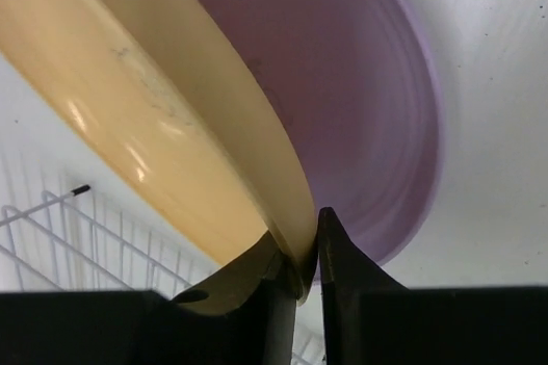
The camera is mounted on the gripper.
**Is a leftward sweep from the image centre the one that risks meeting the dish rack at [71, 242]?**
yes

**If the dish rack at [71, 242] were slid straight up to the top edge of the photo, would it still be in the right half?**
no

